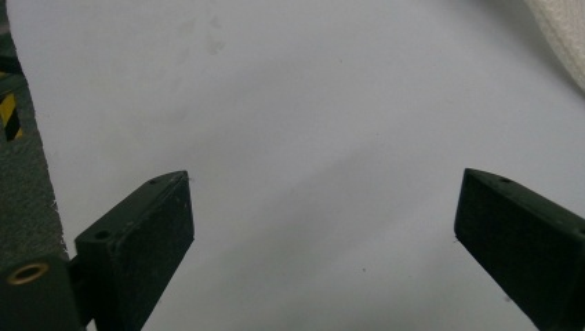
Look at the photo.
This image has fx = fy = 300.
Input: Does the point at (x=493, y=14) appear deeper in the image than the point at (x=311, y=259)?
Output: Yes
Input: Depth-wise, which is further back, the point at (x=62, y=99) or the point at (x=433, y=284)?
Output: point at (x=62, y=99)
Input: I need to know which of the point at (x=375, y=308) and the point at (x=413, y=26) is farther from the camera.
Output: point at (x=413, y=26)
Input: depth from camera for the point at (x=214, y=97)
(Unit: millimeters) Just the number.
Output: 191
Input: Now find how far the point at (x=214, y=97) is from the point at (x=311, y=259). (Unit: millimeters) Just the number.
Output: 116
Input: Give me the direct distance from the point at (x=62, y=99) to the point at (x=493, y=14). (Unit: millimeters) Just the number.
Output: 293
